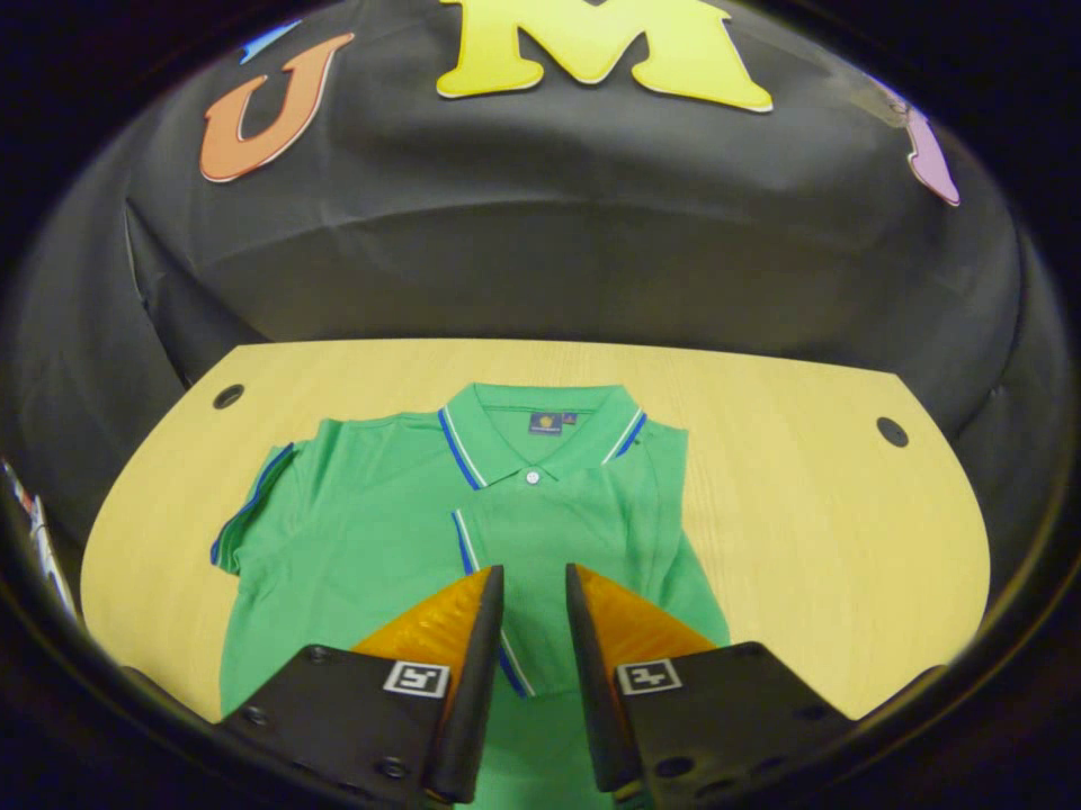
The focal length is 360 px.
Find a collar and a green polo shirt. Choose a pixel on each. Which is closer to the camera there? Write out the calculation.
Collar: pixel (609, 423), depth ~ 31.3 cm
Green polo shirt: pixel (524, 482), depth ~ 26.8 cm
Depths: 26.8 < 31.3
Answer: green polo shirt
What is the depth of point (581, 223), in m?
0.325
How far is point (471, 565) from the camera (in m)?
0.211
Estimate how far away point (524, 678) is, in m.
0.141
